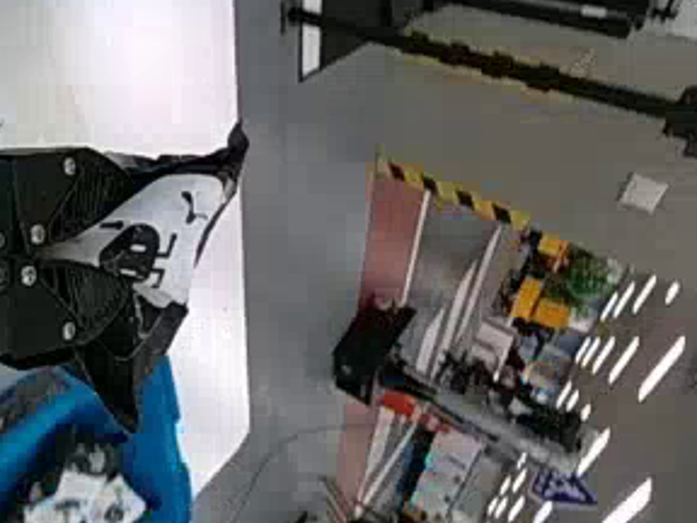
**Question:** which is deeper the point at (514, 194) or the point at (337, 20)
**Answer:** the point at (514, 194)

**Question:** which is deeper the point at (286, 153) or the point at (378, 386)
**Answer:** the point at (378, 386)

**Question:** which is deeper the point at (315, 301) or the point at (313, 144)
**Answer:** the point at (315, 301)

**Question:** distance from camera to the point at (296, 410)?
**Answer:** about 3.32 m

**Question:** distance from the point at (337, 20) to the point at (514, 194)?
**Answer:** about 1.24 m

